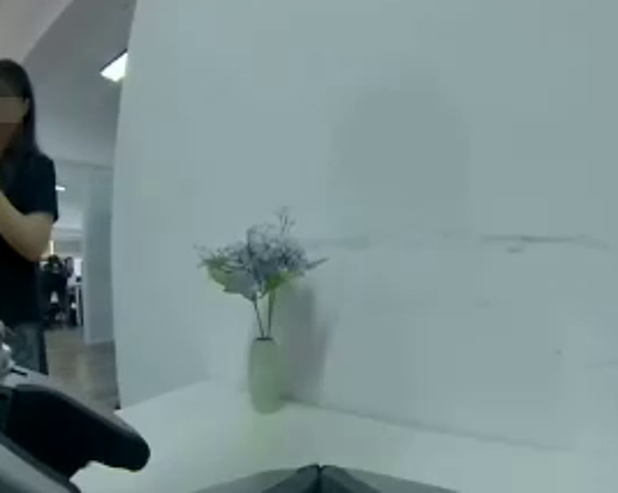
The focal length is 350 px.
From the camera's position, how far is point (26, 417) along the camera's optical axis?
0.578ft

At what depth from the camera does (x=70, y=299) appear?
4325 millimetres

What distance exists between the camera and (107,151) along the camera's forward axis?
4322 millimetres

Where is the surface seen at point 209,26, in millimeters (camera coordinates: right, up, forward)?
(-241, 537, 785)

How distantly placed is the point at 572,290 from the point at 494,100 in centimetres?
28.2

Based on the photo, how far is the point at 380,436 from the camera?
17.49 inches

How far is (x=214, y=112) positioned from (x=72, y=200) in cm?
460.0

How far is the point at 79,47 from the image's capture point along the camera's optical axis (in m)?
2.919

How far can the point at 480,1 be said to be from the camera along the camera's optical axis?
18.25 inches

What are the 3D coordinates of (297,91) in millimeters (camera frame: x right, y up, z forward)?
(-22, 285, 628)

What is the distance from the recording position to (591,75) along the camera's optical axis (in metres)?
0.379

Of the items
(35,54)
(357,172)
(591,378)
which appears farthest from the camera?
(35,54)

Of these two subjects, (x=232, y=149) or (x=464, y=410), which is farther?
(x=232, y=149)

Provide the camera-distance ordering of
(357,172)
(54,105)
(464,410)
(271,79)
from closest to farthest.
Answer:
(464,410)
(357,172)
(271,79)
(54,105)

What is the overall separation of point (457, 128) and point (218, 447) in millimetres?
561

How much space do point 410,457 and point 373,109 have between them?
0.514 m

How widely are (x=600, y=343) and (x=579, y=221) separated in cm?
16.1

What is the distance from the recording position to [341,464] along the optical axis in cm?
37.6

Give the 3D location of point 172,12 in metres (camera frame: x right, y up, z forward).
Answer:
(-0.382, 0.665, 0.884)

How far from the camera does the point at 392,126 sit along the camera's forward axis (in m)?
0.528

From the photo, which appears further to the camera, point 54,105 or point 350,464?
point 54,105

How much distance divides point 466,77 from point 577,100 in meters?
0.159

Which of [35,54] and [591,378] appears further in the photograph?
[35,54]
